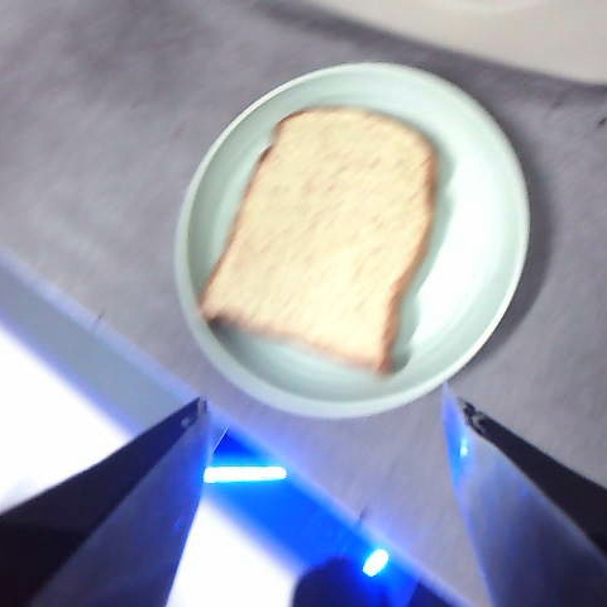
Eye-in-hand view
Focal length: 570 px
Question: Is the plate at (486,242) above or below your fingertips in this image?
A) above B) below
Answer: A)

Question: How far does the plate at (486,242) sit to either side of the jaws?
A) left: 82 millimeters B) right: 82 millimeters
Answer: B)

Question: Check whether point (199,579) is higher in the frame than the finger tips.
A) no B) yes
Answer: A)

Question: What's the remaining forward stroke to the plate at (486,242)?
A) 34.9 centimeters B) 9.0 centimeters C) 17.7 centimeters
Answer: C)

